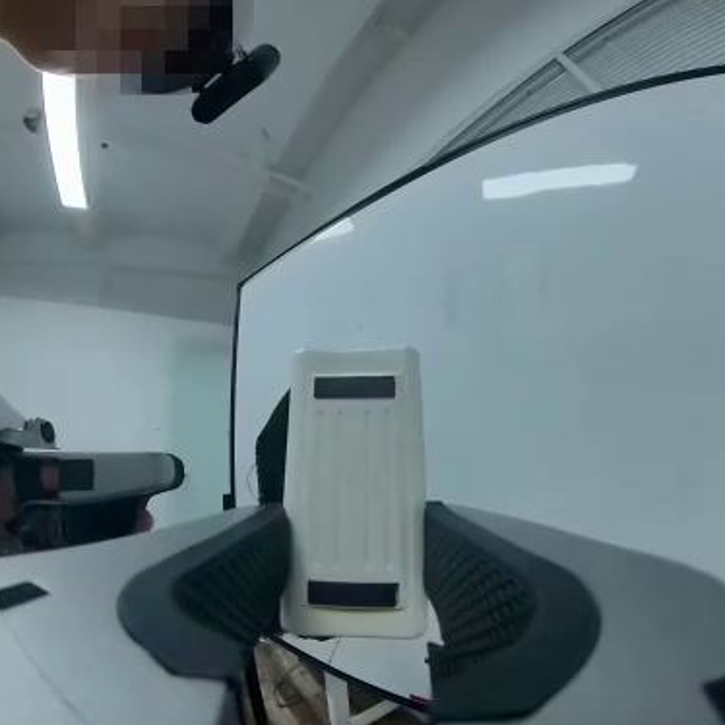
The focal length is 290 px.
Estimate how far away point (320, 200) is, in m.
2.012
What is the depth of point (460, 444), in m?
0.358
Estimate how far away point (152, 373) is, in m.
2.374
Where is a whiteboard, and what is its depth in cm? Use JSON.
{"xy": [599, 377], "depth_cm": 26.9}
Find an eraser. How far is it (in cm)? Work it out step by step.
Position in the image: (355, 452)
Edge pixels: (283, 494), (425, 494)
Size in pixels = 425 - 283 = 142 px
Real size ~ 5.5 cm
Distance from the camera = focal length * real size / size in pixels = 290 * 5.5 / 142 = 11.2 cm
